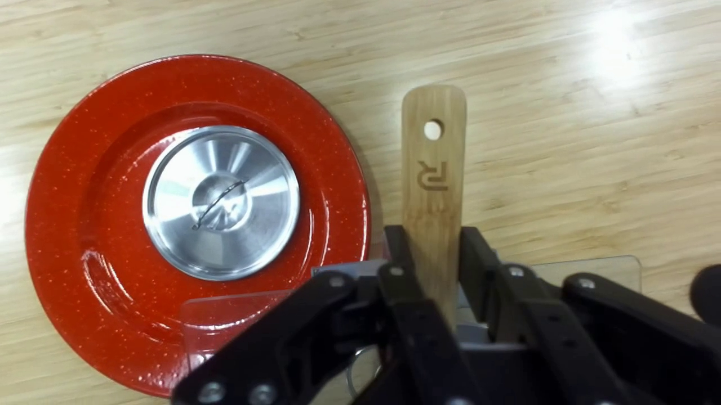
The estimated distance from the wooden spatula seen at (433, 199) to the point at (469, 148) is 0.185 metres.
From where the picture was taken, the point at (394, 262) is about 0.136 metres away.
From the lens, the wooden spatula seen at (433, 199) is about 0.159 metres away.
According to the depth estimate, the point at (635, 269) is 0.319 metres from the camera.
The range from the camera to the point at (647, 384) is 0.104 metres.
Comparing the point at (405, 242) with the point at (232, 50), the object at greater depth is the point at (232, 50).
